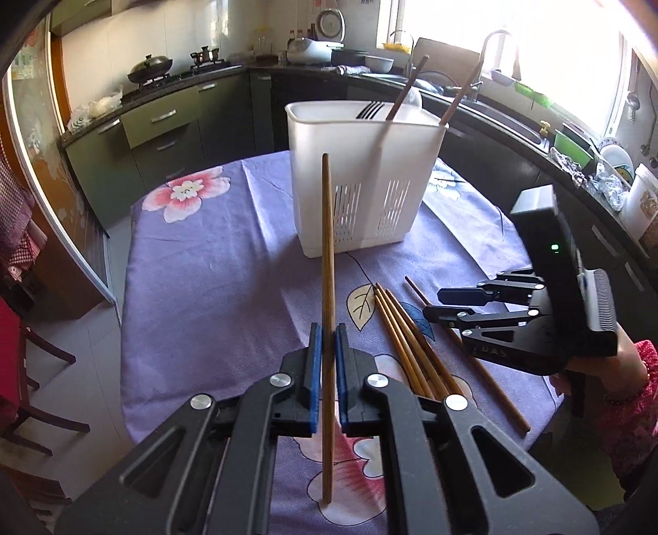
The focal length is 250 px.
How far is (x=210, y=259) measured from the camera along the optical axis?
0.280 metres

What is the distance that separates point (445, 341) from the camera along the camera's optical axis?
22.9 centimetres

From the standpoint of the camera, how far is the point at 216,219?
32.5 cm

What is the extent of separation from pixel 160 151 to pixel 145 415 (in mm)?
1625

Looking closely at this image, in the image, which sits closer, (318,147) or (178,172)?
(318,147)

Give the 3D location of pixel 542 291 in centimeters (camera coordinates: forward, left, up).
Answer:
(14.7, -17.2, -1.7)

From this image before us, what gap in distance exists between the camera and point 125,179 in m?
1.142

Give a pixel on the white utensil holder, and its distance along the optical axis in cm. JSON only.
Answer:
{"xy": [362, 180], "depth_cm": 21.6}

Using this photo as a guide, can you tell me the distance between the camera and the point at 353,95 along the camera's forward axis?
2.841ft

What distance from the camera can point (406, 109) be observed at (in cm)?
22.1

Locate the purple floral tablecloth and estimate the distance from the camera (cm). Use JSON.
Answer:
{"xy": [198, 296], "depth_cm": 24.7}

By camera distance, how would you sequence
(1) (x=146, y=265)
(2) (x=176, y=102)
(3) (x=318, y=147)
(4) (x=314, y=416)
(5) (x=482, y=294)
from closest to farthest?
1. (4) (x=314, y=416)
2. (3) (x=318, y=147)
3. (5) (x=482, y=294)
4. (1) (x=146, y=265)
5. (2) (x=176, y=102)

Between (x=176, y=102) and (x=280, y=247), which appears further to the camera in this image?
(x=176, y=102)

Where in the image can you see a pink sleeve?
(628, 419)

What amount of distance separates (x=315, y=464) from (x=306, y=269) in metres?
0.196

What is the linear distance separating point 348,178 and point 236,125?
1694mm

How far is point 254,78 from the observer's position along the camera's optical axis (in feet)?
4.058

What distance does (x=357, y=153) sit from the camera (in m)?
0.191

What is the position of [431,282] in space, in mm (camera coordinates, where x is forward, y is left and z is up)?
(273, -119, -15)

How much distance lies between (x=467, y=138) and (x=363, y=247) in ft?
2.165
